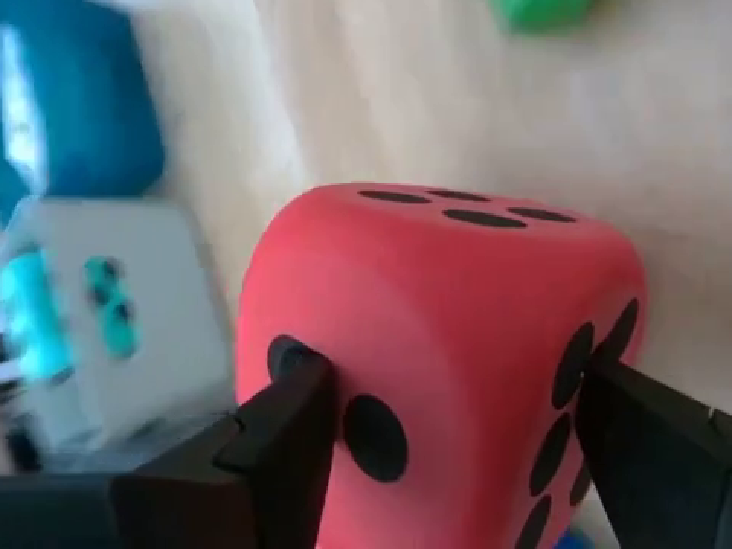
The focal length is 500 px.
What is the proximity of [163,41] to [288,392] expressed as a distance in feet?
1.035

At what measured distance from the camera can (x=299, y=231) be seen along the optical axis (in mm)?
108

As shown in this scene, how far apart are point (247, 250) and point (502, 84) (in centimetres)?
18.2

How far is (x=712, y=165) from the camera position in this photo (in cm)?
11.7

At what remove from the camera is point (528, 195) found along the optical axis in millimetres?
155

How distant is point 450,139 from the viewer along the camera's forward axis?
174 mm

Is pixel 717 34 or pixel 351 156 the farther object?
pixel 351 156

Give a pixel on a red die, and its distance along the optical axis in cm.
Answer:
(430, 336), 8.6 cm

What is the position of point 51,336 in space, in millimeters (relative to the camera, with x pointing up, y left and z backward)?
(-39, 199, -326)

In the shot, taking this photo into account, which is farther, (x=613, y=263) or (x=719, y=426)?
(x=613, y=263)

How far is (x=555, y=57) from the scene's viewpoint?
5.56 inches

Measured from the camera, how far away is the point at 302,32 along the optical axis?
224mm

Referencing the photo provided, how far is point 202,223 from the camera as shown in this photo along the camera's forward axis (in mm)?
327

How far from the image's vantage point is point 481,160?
166 millimetres

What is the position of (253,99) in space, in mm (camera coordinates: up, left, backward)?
(90, 57, -261)

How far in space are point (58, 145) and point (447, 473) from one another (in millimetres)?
290

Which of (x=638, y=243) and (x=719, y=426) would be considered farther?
(x=638, y=243)

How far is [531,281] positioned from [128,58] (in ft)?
1.052
